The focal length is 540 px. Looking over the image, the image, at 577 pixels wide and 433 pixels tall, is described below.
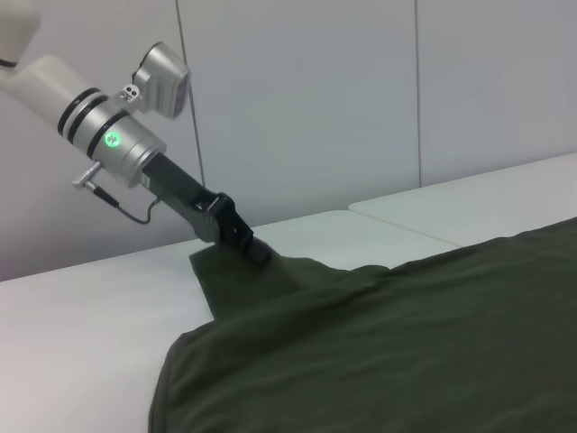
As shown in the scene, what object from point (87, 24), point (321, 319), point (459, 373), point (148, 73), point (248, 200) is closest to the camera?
point (459, 373)

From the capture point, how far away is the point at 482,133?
102.5cm

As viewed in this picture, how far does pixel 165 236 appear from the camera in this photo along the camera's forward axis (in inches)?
32.90

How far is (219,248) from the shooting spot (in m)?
0.638

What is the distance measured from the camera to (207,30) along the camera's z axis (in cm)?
80.3

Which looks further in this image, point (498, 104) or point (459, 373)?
point (498, 104)

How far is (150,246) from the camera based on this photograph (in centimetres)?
82.7

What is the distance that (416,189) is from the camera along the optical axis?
3.185 ft

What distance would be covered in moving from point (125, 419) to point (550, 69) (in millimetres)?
995

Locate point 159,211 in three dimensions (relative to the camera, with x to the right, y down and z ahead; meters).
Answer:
(-0.204, -0.009, 0.828)

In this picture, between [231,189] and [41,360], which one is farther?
[231,189]

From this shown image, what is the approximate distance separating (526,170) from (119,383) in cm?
84.8

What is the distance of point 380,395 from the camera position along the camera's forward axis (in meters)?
0.367

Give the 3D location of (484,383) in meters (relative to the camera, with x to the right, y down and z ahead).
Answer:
(0.129, 0.112, 0.372)

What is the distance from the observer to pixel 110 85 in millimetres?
772

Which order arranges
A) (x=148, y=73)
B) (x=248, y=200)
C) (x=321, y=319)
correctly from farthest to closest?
1. (x=248, y=200)
2. (x=148, y=73)
3. (x=321, y=319)

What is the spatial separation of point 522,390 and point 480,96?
29.43 inches

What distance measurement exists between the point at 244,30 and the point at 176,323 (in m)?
0.485

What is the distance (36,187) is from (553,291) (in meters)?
0.652

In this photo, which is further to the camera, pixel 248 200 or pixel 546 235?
pixel 248 200

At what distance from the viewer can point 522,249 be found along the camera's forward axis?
0.619 meters

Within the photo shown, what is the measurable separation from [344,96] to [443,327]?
0.536 m

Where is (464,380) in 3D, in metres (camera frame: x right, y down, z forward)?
(0.117, 0.112, 0.378)
